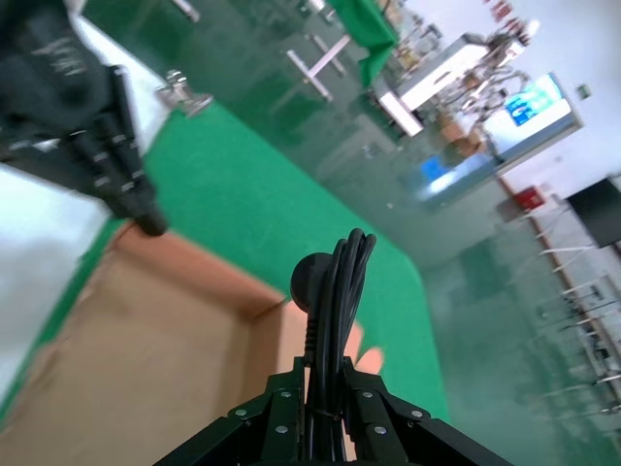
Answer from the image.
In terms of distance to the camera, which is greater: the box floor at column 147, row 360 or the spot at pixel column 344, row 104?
the spot at pixel column 344, row 104

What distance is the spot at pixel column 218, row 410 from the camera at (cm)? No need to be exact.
35 cm

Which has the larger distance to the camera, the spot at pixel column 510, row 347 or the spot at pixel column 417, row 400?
the spot at pixel column 510, row 347

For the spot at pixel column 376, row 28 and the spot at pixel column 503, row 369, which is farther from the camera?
the spot at pixel column 376, row 28

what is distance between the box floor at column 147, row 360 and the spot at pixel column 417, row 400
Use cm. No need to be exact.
43 cm

